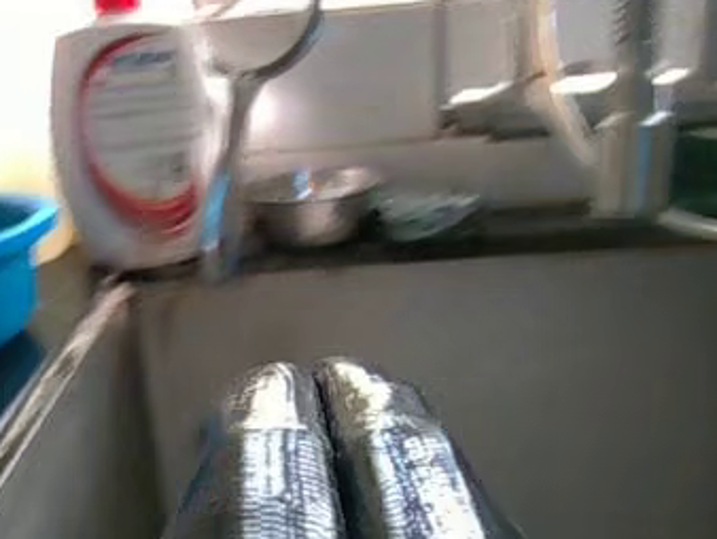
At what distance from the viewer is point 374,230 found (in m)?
0.483

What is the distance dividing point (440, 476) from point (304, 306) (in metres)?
0.406

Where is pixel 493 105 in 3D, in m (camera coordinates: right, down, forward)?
(0.069, -0.086, 0.470)

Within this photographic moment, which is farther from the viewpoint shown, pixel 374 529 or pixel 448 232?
pixel 448 232

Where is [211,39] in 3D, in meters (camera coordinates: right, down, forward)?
(-0.083, -0.127, 0.472)

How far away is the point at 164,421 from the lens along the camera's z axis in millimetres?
484

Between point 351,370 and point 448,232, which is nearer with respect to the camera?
point 351,370

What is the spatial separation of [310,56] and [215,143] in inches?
2.99

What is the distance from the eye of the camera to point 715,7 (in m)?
0.465

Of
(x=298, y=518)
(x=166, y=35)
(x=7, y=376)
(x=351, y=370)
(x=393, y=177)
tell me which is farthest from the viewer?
(x=393, y=177)

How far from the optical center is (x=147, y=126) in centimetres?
44.4

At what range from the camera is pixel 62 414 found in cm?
32.8

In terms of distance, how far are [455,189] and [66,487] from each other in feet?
0.924

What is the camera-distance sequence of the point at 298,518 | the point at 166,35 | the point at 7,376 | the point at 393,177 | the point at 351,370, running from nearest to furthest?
the point at 298,518, the point at 351,370, the point at 7,376, the point at 166,35, the point at 393,177

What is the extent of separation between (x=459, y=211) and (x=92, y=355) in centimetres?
21.4

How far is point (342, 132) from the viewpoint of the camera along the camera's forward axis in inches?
19.73

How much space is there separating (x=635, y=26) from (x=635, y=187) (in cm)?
5.4

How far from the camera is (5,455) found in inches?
10.59

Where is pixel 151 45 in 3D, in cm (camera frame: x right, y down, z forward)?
(-10.8, -11.6, 43.8)

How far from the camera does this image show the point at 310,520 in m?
0.065

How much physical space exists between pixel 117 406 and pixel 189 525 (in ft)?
1.204

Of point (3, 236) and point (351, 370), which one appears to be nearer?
point (351, 370)

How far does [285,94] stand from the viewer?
49.2 centimetres
